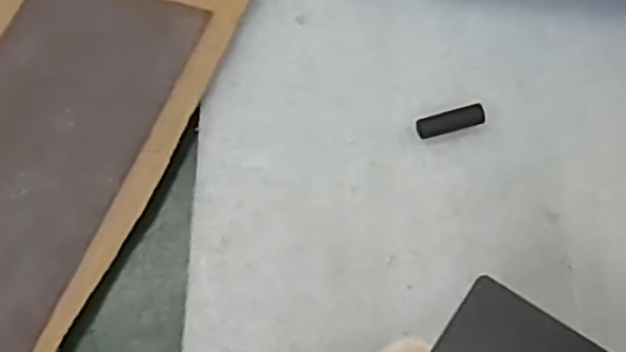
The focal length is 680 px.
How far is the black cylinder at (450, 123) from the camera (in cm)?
31.7
